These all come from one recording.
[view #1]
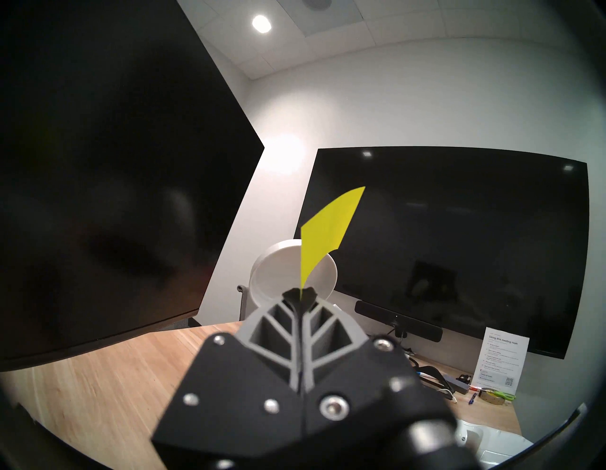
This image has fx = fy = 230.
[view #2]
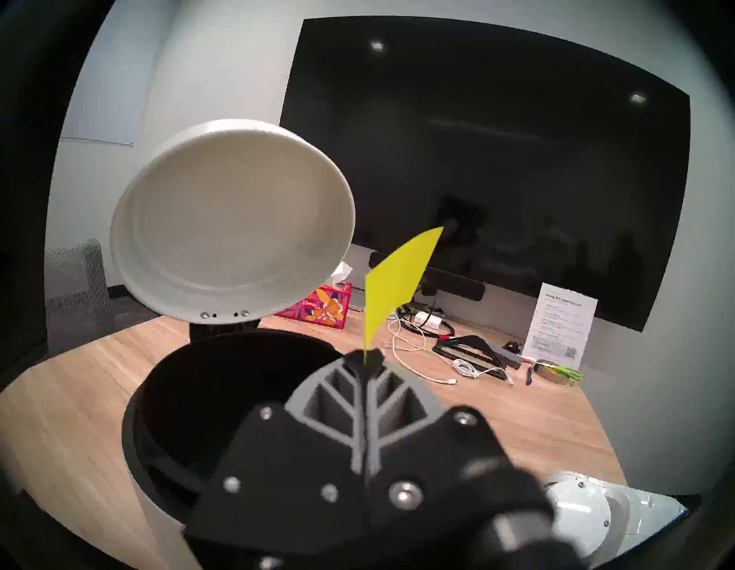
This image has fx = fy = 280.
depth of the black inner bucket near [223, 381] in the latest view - 0.21 m
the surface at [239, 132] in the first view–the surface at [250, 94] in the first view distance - 2.89 m
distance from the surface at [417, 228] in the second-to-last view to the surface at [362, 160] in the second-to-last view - 0.57 m
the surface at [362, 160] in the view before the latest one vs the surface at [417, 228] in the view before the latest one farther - the surface at [362, 160] in the view before the latest one
